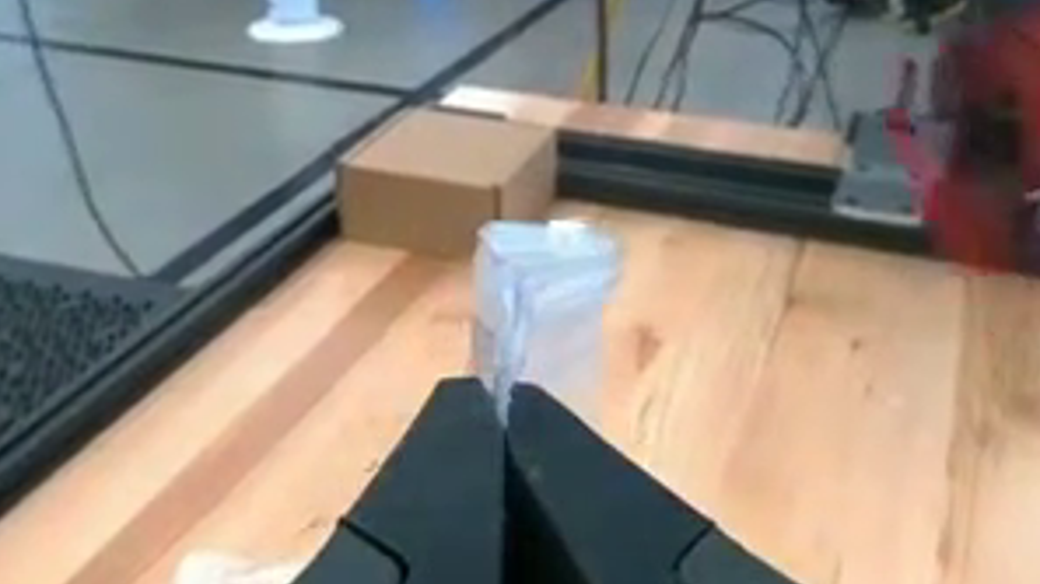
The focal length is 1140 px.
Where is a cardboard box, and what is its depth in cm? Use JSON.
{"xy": [453, 169], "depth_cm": 68.2}
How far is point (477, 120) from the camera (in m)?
0.752
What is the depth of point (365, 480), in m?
0.502
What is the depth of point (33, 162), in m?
2.817
